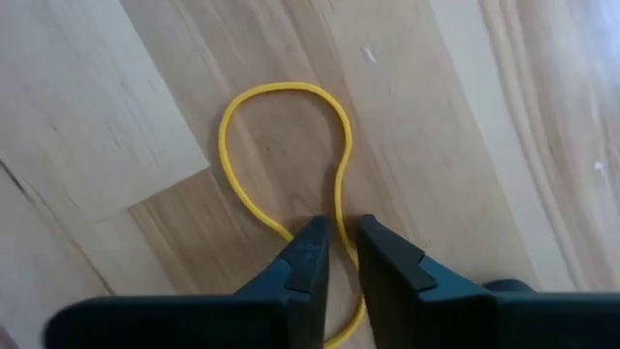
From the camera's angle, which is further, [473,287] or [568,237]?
[568,237]

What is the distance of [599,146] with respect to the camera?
0.115 meters

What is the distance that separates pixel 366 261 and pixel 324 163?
3.5 centimetres

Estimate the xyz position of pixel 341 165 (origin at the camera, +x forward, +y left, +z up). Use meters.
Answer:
(0.104, -0.009, 0.003)

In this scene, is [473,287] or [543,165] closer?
[473,287]

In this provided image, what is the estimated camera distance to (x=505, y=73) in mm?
107

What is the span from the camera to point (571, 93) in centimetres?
11.0

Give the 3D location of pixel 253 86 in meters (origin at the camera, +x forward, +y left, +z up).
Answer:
(0.099, 0.020, 0.028)

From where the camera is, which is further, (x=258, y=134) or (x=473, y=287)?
(x=258, y=134)

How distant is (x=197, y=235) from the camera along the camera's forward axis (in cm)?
10.5

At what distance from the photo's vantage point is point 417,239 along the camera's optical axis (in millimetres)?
113

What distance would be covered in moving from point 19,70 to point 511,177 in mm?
163

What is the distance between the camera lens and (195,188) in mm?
102

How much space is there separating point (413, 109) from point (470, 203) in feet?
0.132

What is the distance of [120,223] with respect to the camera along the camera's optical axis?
101mm

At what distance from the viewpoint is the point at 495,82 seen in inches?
4.22

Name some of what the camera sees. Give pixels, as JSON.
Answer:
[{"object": "thin yellow rubber band", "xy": [281, 145]}]

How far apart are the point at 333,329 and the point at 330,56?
0.314ft
